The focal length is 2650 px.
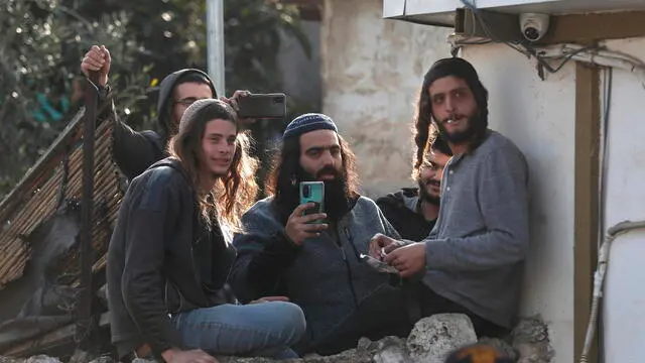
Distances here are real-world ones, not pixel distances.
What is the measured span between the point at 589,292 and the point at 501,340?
0.56 meters

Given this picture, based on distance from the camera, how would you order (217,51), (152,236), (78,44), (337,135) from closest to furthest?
(152,236) → (337,135) → (217,51) → (78,44)

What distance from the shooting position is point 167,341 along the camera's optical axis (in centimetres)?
968

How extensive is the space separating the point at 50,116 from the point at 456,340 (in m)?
10.8

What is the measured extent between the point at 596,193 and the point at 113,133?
2382mm

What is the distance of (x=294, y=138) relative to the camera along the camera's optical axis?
1129 centimetres

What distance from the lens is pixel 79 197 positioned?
11.1 m

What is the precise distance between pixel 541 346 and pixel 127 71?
34.5 feet

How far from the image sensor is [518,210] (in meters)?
9.84

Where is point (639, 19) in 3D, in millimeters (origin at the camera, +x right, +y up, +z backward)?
(1142, 583, -9555)

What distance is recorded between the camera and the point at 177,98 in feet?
39.3

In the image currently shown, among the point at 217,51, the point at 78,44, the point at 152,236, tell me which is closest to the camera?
the point at 152,236

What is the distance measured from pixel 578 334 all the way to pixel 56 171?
102 inches

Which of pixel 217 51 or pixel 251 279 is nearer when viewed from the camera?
pixel 251 279

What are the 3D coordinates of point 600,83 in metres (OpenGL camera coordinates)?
(1.04, 0.37, -9.97)

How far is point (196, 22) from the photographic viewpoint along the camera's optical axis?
78.2 feet

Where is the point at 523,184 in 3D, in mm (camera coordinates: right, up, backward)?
(759, -10, -10016)

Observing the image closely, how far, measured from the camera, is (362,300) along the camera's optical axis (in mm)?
10789

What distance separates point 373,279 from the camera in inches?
436

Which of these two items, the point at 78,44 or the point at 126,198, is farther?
the point at 78,44

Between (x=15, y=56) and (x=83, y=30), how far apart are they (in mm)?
2335

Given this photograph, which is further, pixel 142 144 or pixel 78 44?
pixel 78 44

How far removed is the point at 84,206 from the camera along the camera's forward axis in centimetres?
1098
